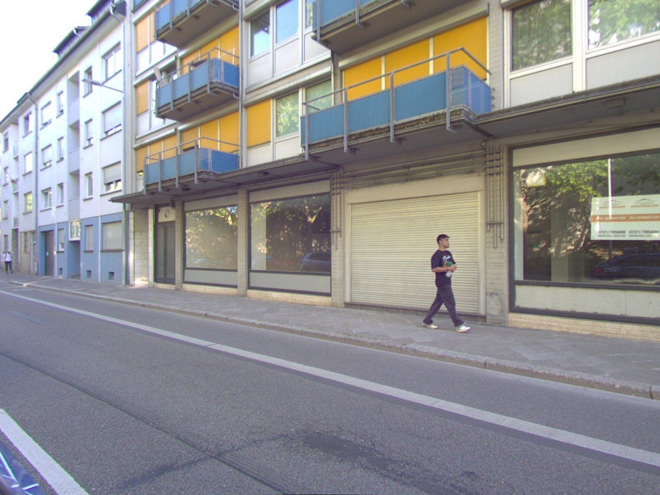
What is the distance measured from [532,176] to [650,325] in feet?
10.2

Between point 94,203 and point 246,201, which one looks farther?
point 94,203

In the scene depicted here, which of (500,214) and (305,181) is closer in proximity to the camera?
(500,214)

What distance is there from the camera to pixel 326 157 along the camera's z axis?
9487 mm

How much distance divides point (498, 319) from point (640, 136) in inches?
148

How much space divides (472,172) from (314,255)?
534 inches

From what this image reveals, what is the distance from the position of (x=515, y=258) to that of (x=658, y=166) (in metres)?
3.02

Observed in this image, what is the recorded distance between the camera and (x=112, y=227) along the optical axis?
2013 centimetres

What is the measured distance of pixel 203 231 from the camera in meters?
16.4

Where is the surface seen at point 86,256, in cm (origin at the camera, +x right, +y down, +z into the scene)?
(-1331, 47, 2223)

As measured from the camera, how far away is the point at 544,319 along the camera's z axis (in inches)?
294

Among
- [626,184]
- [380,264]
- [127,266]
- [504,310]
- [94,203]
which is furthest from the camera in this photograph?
[94,203]

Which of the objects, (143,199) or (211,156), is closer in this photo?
(211,156)

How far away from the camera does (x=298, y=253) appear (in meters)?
20.4

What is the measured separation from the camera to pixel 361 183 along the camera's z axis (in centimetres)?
1007

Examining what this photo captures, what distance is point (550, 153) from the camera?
746 centimetres

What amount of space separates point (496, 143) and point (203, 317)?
25.4ft

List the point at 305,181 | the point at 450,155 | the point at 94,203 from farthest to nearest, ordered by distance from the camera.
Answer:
the point at 94,203 → the point at 305,181 → the point at 450,155

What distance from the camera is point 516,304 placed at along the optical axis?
7.81 metres

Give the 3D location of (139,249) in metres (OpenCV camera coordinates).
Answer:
(-8.62, 0.08, 18.44)

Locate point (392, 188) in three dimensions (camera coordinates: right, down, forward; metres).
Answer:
(1.46, -1.34, 9.57)

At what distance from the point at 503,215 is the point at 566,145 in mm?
1563

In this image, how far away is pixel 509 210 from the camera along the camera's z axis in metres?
7.81
